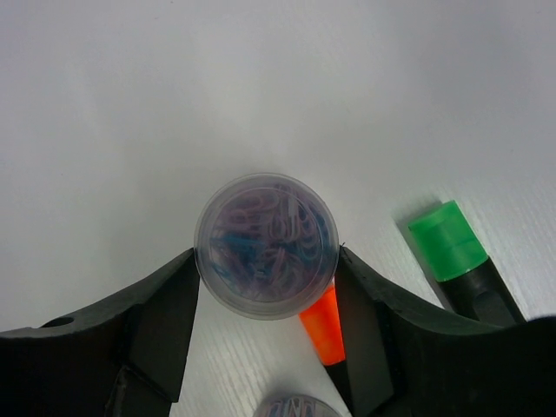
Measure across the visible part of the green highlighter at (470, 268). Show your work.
True size ≈ 2.7 cm
Opposite edges: (439, 286), (490, 258)
Apparent size = √((490 − 439)² + (286 − 258)²) = 58 px
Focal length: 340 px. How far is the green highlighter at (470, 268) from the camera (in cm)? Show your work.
Distance = focal length × true size / apparent size = 340 × 2.7 / 58 = 15.8 cm
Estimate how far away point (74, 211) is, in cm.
20.7
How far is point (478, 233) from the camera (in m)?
0.171
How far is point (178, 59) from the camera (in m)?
0.200
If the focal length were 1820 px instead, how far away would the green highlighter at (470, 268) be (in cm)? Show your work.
Distance = focal length × true size / apparent size = 1820 × 2.7 / 58 = 84.7 cm
